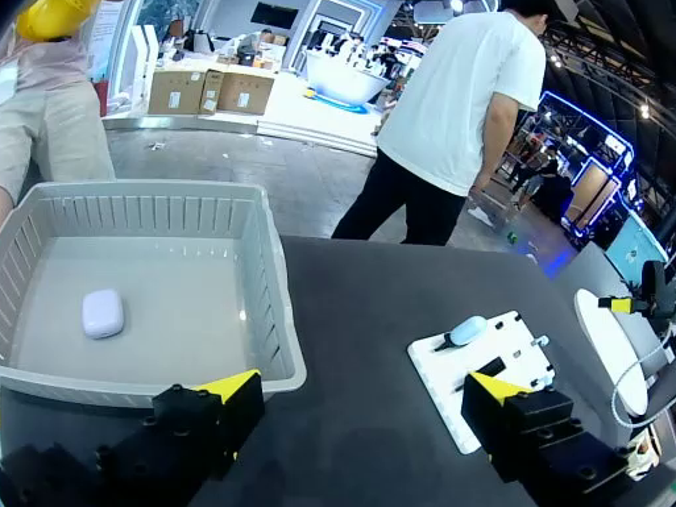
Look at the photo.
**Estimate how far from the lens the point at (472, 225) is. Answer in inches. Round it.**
~95 inches.

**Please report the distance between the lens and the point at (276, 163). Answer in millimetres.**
~2068 millimetres.

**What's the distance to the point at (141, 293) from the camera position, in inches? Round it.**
~9 inches.

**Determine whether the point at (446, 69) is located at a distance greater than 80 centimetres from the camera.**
Nope.

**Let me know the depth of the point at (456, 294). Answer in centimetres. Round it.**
~43 centimetres.

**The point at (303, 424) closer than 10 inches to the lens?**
Yep.

